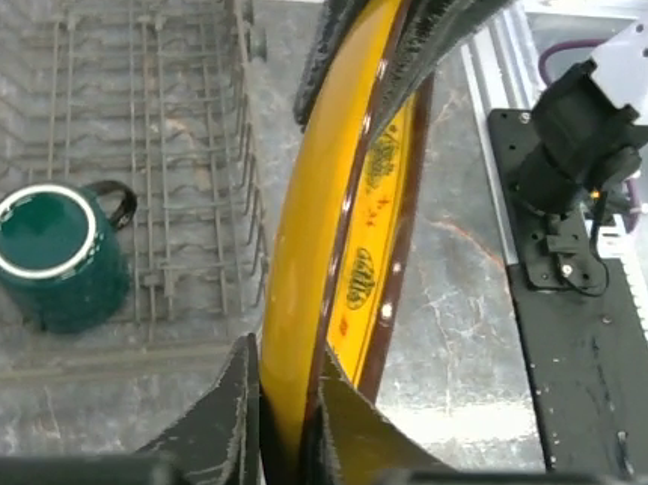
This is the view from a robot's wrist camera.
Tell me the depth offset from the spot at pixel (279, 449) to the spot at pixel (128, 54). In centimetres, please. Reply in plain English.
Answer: The spot at pixel (128, 54) is farther from the camera than the spot at pixel (279, 449) by 47.3 cm.
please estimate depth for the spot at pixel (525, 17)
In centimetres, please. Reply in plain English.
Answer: The spot at pixel (525, 17) has a depth from the camera of 70.8 cm.
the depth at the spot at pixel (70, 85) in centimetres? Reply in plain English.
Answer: The spot at pixel (70, 85) appears at a camera distance of 55.0 cm.
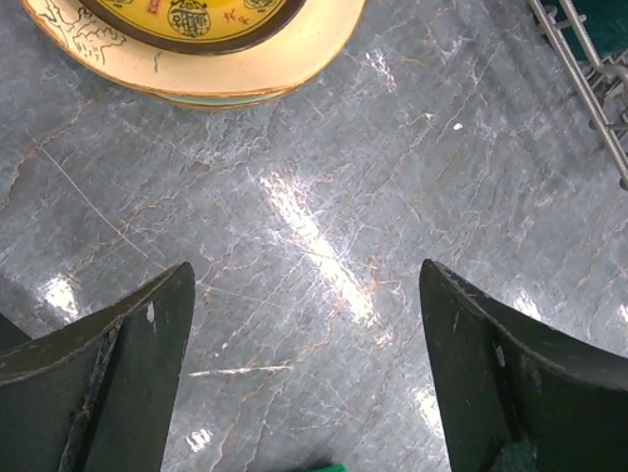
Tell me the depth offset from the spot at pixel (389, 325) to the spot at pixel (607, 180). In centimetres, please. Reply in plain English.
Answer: The spot at pixel (607, 180) is farther from the camera than the spot at pixel (389, 325) by 7.5 cm.
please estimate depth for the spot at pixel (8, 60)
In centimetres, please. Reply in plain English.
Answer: The spot at pixel (8, 60) has a depth from the camera of 25.0 cm.
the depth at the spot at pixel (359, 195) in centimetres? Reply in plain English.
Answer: The spot at pixel (359, 195) appears at a camera distance of 33.8 cm.
